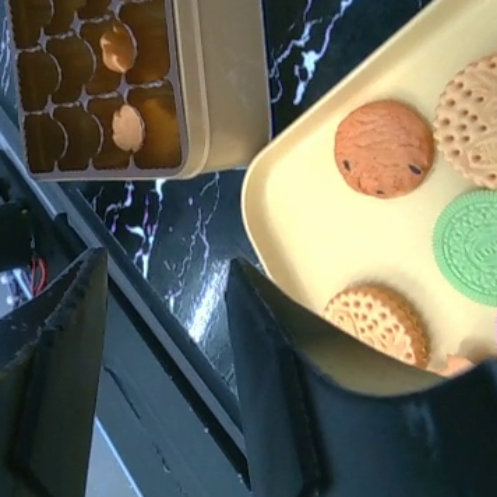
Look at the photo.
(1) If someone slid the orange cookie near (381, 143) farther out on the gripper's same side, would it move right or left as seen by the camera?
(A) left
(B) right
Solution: B
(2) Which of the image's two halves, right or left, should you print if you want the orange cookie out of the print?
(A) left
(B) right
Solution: A
